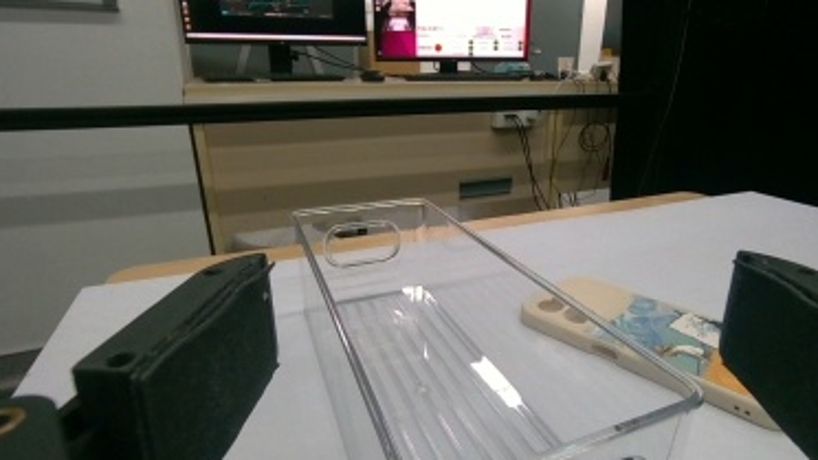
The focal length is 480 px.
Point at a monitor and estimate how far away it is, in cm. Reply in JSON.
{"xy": [449, 20], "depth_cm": 180.7}
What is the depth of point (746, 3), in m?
1.380
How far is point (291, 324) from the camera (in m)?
0.333
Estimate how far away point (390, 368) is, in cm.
28.0
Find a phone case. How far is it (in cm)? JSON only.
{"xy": [676, 333], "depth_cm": 29.7}
